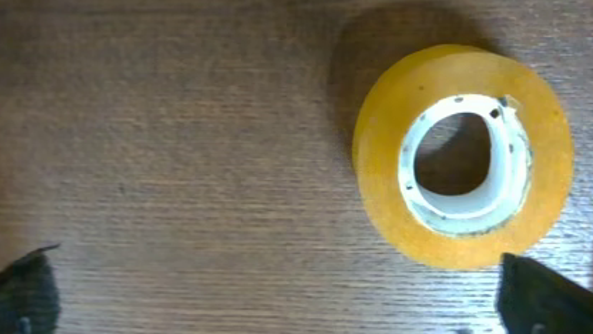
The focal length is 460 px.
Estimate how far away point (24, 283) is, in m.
0.083
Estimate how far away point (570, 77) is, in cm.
12.6
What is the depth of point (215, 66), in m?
0.134
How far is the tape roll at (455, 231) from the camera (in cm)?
12.1
